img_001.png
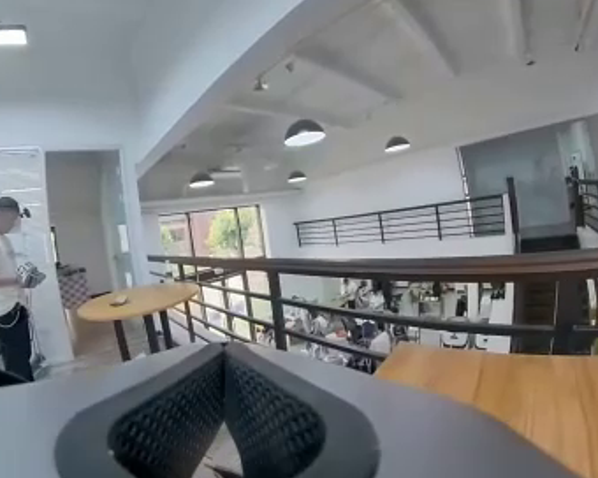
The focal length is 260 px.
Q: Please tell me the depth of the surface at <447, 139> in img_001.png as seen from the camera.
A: 5.34 m.
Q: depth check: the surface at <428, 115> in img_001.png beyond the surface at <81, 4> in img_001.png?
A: Yes.
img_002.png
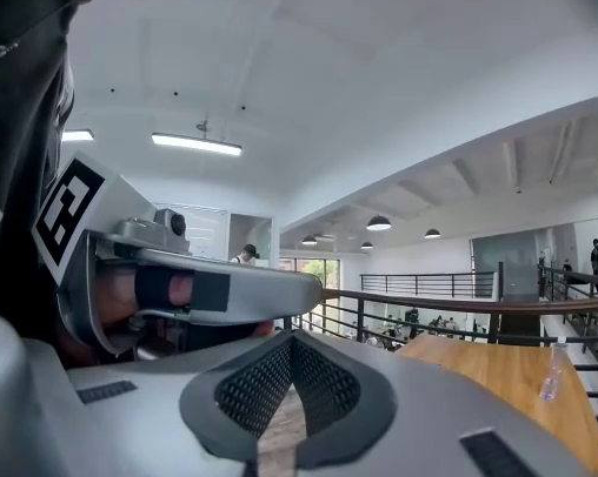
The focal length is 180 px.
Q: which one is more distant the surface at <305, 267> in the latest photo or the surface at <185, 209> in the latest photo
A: The surface at <305, 267> in the latest photo.
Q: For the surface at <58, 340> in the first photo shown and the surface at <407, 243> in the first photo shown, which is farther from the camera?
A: The surface at <407, 243> in the first photo shown.
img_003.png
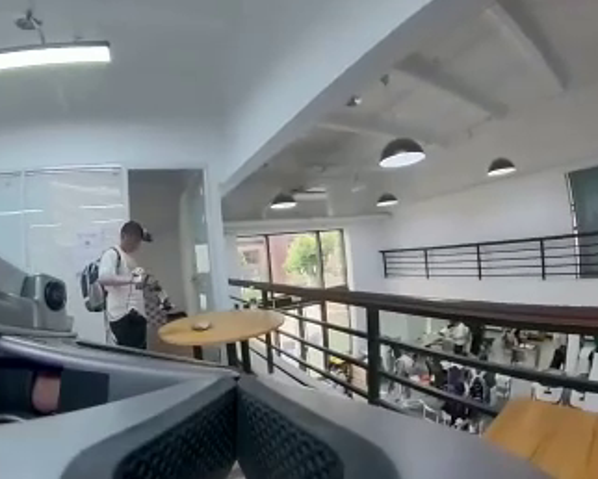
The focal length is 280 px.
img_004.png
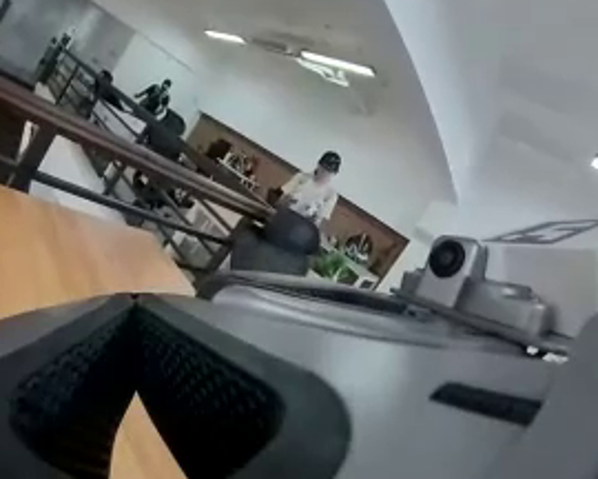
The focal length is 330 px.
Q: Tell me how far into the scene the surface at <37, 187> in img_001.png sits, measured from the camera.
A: 1.83 m.
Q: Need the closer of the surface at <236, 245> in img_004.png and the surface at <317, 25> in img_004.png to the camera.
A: The surface at <236, 245> in img_004.png.
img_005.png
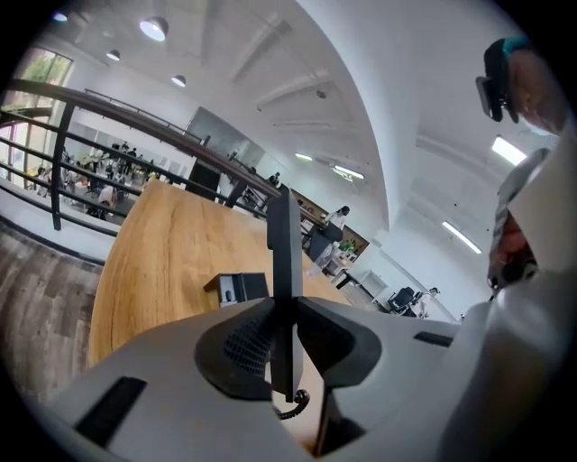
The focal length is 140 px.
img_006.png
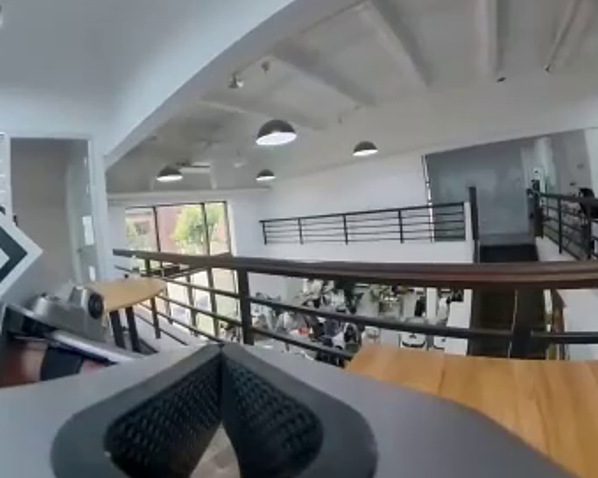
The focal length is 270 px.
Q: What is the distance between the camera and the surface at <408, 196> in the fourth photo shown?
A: 4.89 m.
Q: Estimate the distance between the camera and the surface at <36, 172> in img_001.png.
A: 1.81 m.
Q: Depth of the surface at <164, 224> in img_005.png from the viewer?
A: 0.34 m.
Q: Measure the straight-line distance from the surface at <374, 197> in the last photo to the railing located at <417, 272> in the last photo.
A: 5.81 m.
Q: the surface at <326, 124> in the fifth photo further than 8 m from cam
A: No.
